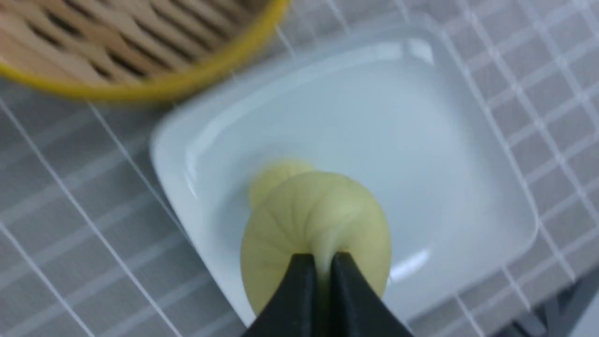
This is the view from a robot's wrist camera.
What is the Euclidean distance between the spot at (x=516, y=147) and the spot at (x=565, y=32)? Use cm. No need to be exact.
approximately 12 centimeters
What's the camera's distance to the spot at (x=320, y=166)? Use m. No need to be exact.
approximately 0.34 meters
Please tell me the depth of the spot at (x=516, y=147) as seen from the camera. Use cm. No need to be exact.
approximately 37 centimeters
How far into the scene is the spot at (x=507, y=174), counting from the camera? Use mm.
approximately 368 millimeters
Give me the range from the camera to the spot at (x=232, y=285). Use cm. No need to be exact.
approximately 32 centimeters
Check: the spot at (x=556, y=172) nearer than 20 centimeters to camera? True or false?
false
